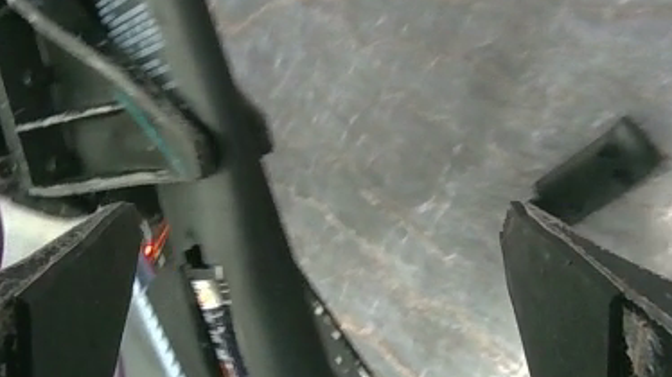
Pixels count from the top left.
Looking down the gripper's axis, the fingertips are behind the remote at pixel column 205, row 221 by 2.7 centimeters.
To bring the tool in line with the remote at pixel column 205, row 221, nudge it left.
